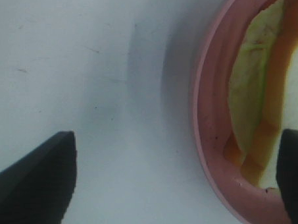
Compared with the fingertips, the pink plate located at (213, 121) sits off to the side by 1 in to the right.
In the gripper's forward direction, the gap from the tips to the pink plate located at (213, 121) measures 4 in.
